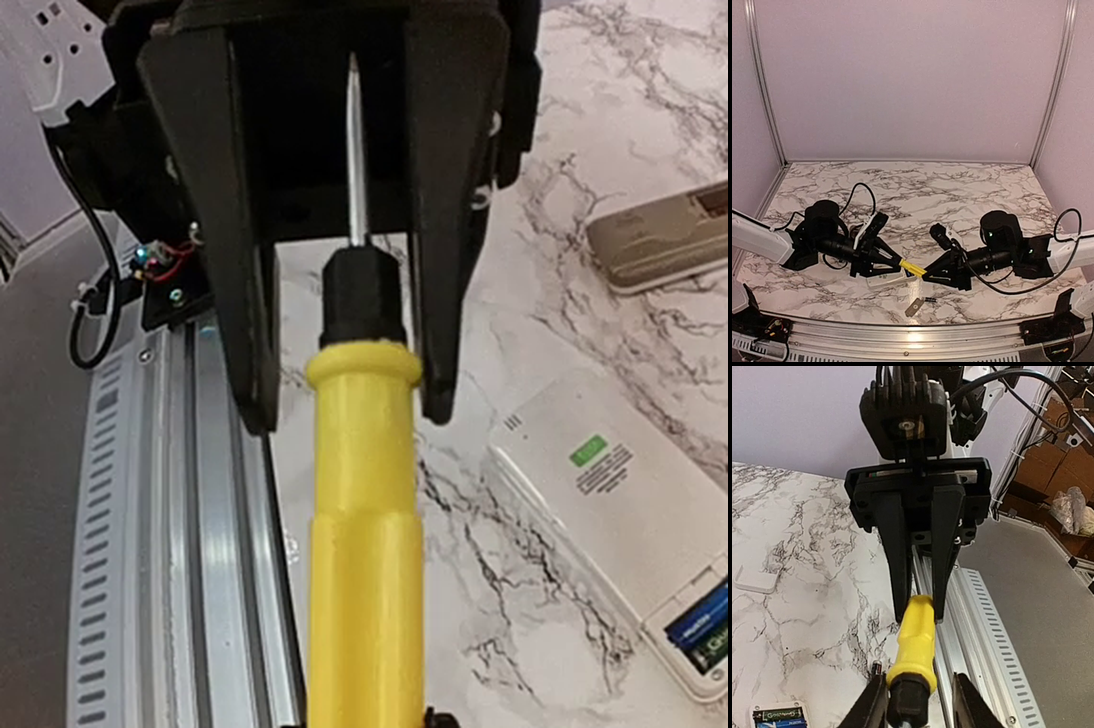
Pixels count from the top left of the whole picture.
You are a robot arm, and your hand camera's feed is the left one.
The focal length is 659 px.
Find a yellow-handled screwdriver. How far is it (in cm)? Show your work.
Position in the image: (364, 593)
Edges: (316, 466), (414, 466)
Span in pixels = 414 - 316 = 98 px
Actual span ≈ 1.4 cm
Depth = focal length × actual span / span in pixels = 659 × 1.4 / 98 = 9.4 cm
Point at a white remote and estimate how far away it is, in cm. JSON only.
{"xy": [618, 498], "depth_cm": 22.0}
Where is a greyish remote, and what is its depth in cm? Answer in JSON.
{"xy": [714, 231], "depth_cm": 26.8}
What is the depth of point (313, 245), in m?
0.421
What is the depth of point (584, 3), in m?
0.509
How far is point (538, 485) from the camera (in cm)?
23.7
